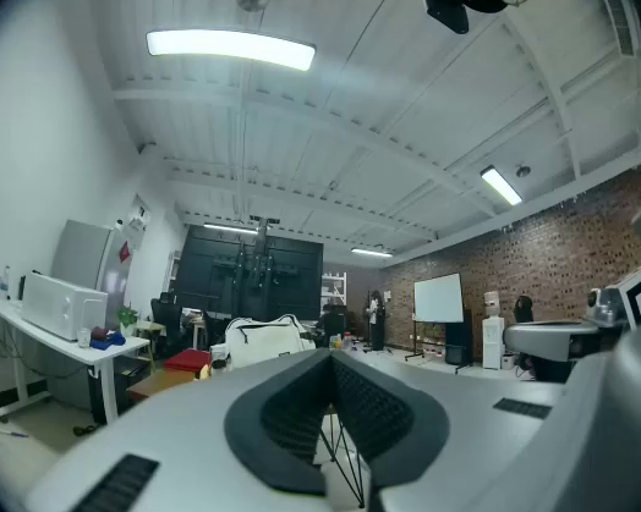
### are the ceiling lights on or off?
On

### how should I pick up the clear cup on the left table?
Grip it gently around the sides and keep it upright so it doesn't get crushed or spill.

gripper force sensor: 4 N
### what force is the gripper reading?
4 N

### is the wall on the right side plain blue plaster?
No, it's brown brick

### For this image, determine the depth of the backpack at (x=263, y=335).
0.75 m

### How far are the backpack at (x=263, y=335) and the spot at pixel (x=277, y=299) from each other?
0.78 m

